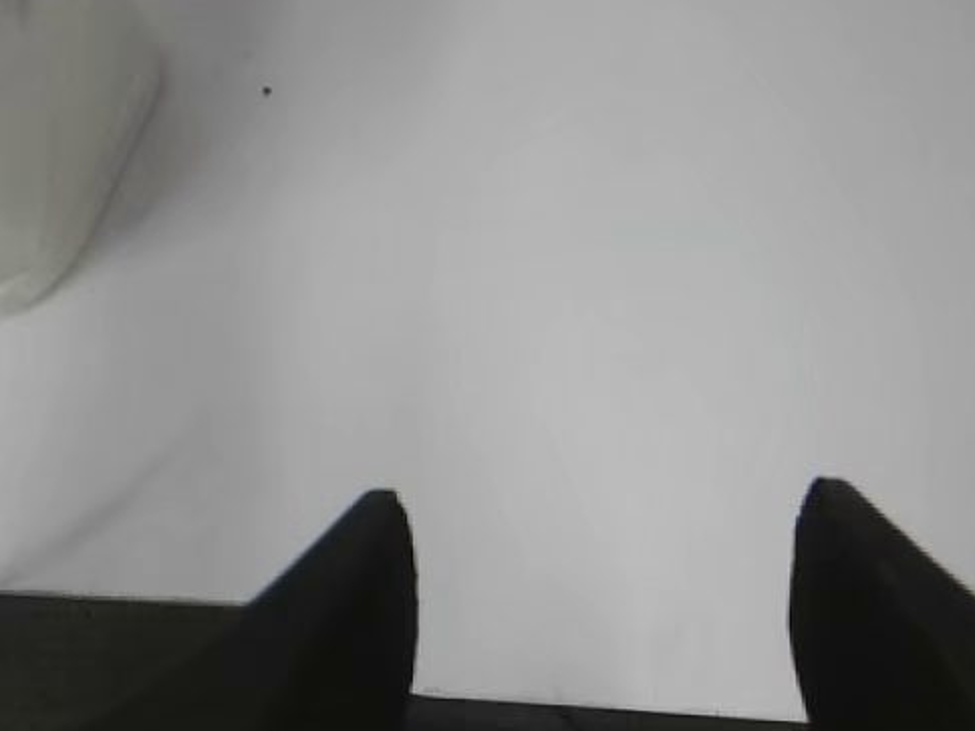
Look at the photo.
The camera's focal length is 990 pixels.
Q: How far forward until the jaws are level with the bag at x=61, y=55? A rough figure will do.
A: 23 cm
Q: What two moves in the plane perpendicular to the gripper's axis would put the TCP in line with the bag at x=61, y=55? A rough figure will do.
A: left 17 cm, then up 3 cm
